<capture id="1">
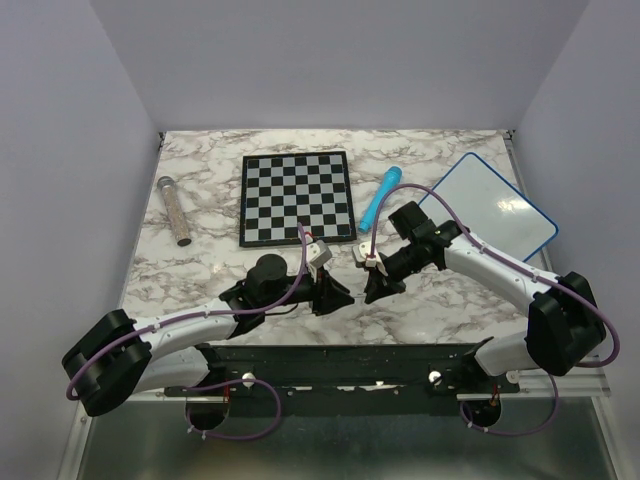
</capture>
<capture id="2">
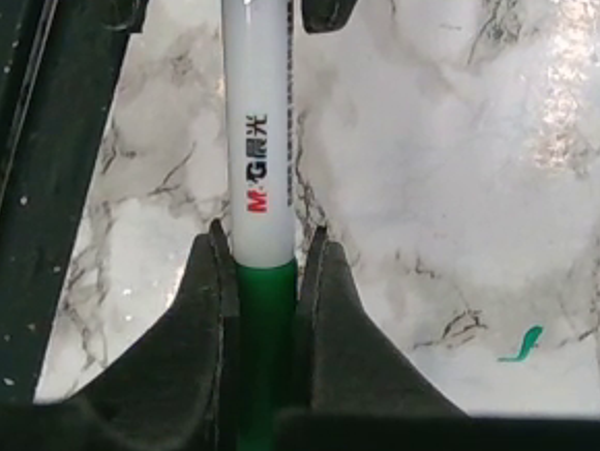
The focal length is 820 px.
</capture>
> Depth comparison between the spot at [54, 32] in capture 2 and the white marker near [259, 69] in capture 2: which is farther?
the spot at [54, 32] in capture 2
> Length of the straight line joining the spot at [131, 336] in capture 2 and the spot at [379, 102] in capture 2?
10.6 cm
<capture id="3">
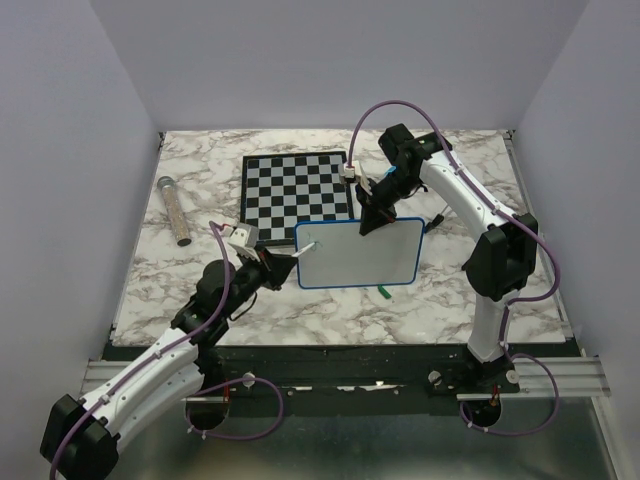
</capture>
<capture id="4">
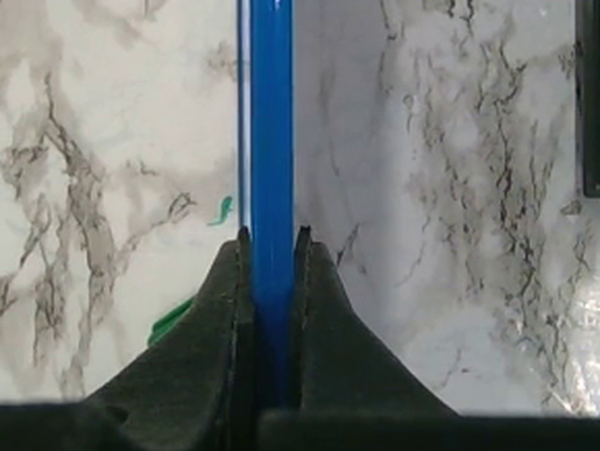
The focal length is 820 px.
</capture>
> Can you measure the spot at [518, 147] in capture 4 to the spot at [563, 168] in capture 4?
1.8 cm
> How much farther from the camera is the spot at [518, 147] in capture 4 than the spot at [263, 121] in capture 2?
17.1 cm
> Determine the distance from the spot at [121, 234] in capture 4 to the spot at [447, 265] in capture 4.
13.6 cm
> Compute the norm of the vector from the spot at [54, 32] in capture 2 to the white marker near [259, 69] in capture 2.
17.2 cm
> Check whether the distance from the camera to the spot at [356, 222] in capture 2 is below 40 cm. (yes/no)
yes
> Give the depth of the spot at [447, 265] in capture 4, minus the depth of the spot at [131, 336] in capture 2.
4.7 cm
